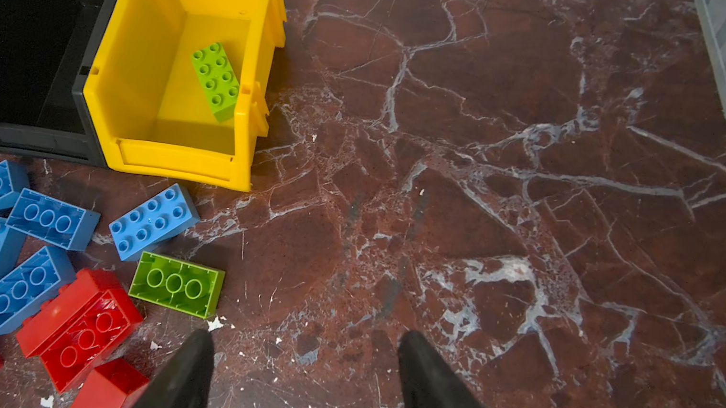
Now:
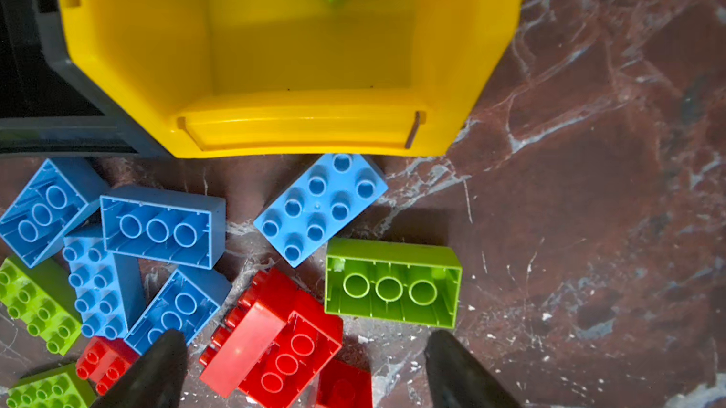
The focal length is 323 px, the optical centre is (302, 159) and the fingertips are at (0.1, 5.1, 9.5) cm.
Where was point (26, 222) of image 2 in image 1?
out of view
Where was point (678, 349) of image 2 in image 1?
[357, 381]
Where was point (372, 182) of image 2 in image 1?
[182, 209]
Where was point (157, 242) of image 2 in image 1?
[43, 226]
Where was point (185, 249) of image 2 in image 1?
[58, 234]
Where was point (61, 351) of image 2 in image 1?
out of view
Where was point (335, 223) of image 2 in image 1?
[156, 232]
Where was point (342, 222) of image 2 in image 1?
[160, 231]
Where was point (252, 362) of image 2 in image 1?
[61, 325]
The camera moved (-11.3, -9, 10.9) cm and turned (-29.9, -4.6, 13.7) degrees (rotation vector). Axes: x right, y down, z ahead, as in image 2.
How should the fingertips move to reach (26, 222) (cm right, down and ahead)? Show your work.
In image 1: out of view, so can't triangulate
Estimated depth ≈ 19.3 cm
Right of the camera ≈ -16.6 cm
Down from the camera ≈ 3.5 cm
Offset = (right, down, depth) − fingertips = (-16.6, 3.5, 19.3) − (0.1, 5.1, 9.5) = (-16.7, -1.6, 9.8) cm
Between the fingers? no
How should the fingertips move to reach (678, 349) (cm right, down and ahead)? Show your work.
In image 1: (357, 381)
Lens distortion: small
Without the rotation = (357, 381) rotated by (29.9, 4.6, -13.7) degrees = (398, 170)
Parallax in x = 398 − 678 = -280 px
Pixels from centre = 398 − 302 = 96 px
Depth = (focal length × move right − pixels from centre × move ahead) / parallax = (323 × (-11.3) − 96 × 10.9) / (-280) = (-3649.9 − 1046.4) / (-280) = -4696.3 / (-280) = 16.8 cm
Right of the camera ≈ 19.7 cm
Down from the camera ≈ 9.3 cm
Offset = (right, down, depth) − fingertips = (19.7, 9.3, 16.8) − (0.1, 5.1, 9.5) = (19.6, 4.2, 7.3) cm
Between the fingers? no
